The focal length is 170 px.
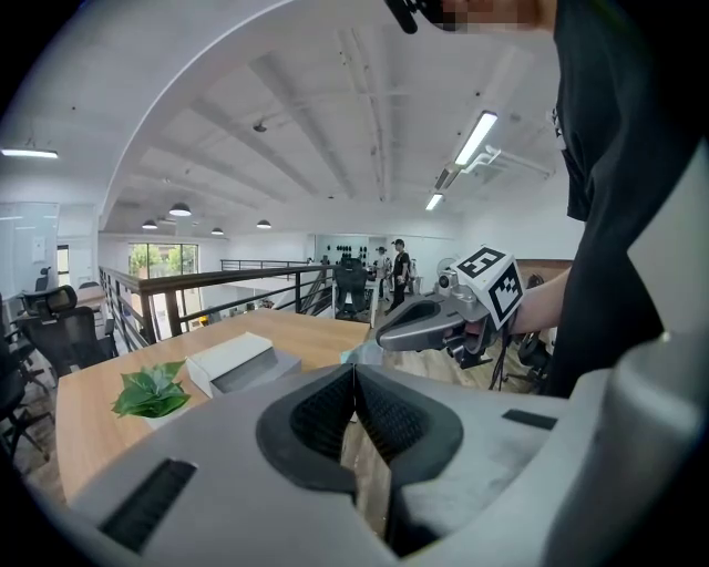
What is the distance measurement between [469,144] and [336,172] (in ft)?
10.43

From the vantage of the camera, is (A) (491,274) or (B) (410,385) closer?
(B) (410,385)

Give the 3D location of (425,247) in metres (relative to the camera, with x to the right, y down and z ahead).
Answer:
(2.433, -1.216, 5.324)

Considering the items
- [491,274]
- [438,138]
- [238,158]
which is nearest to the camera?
[491,274]

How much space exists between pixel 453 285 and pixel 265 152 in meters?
4.56

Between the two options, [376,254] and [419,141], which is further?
[376,254]

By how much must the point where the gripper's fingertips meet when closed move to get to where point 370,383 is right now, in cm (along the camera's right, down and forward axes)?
(0.2, 0.5, -2.1)

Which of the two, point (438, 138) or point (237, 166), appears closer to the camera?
point (438, 138)

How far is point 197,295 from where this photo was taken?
4.12 metres

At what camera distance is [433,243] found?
5.26 meters

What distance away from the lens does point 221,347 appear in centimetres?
45.0

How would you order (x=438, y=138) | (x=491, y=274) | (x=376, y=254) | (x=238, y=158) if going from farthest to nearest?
1. (x=376, y=254)
2. (x=238, y=158)
3. (x=438, y=138)
4. (x=491, y=274)

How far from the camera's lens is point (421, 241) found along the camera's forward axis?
5.34 meters

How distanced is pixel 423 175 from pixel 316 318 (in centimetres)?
437.7

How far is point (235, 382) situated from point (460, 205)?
6200 millimetres

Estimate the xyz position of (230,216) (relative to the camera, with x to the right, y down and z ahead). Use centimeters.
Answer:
(-517.3, -282.8, 585.1)

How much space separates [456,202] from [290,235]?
18.887 ft

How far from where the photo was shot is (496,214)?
10.184ft

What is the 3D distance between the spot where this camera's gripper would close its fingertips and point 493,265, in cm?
17.8

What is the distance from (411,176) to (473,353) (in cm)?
476.4

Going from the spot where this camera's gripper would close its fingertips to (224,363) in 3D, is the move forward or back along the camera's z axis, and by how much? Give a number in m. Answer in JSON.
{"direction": "forward", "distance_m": 0.269}

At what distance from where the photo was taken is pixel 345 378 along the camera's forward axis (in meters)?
0.10

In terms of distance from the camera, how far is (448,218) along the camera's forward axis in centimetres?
505.4

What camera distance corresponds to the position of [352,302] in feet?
8.36

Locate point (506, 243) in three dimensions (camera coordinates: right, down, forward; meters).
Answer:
(3.248, -0.860, 2.773)

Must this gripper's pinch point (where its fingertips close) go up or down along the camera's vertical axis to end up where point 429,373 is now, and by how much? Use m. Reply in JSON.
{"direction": "down", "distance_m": 0.944}

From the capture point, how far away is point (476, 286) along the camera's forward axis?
0.16m
